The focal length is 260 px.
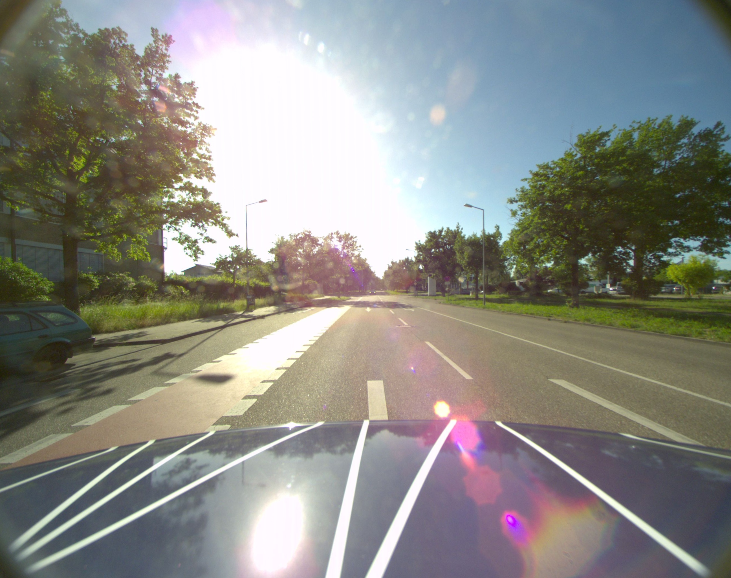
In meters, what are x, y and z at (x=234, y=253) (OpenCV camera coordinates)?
(-11.93, -3.48, 23.11)

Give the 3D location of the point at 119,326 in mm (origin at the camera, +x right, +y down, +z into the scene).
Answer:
(-9839, 1382, 10189)

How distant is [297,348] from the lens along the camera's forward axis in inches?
296

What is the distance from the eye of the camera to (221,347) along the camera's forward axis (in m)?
8.07

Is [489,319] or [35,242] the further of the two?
[35,242]

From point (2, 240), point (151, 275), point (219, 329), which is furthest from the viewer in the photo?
point (151, 275)

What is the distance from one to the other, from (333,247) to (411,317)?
90.2 feet

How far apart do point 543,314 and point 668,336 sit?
6026mm

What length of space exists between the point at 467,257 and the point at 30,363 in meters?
26.9

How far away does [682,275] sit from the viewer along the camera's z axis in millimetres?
24920

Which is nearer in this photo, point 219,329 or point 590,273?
point 219,329

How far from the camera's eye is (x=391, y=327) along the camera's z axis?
11.0 meters

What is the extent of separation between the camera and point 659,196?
12.0 metres

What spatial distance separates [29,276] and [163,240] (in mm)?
15895

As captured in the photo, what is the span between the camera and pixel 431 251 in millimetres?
36619

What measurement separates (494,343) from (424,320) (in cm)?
568

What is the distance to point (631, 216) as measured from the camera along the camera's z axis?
1144cm

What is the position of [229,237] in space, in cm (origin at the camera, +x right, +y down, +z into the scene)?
(-812, -320, 1512)

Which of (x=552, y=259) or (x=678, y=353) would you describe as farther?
(x=552, y=259)

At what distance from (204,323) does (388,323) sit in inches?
376

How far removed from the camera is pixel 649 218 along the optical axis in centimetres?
1076

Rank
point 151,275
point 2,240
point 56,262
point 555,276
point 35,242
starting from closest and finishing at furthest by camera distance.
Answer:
1. point 2,240
2. point 35,242
3. point 56,262
4. point 151,275
5. point 555,276

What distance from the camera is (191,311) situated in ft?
47.9
